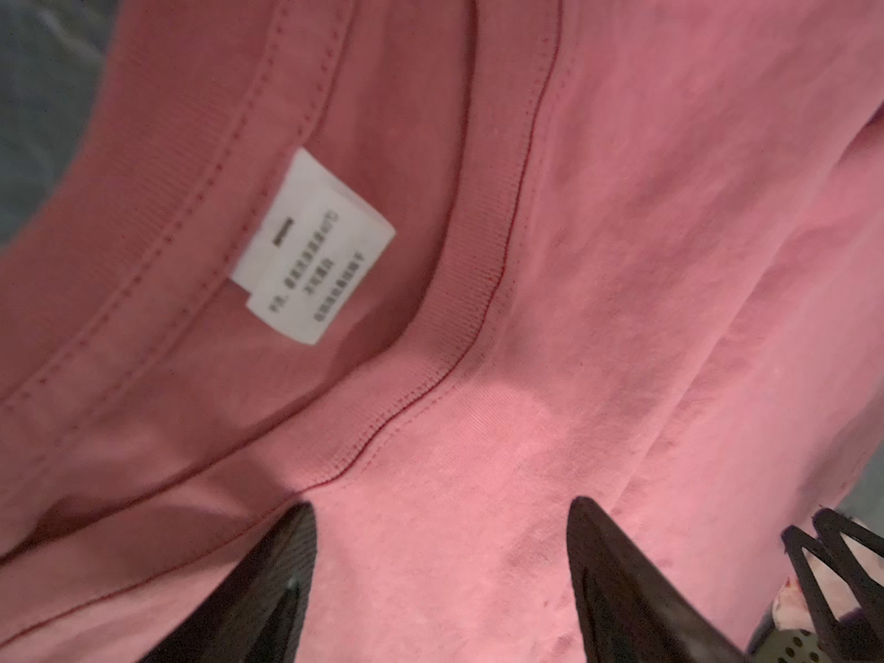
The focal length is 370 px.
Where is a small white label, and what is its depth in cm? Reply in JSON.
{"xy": [315, 247], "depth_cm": 7.3}
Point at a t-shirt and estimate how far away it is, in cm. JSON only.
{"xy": [650, 314], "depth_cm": 10.7}
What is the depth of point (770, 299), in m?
0.136
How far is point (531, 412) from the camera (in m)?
0.110
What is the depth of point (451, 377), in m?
0.093
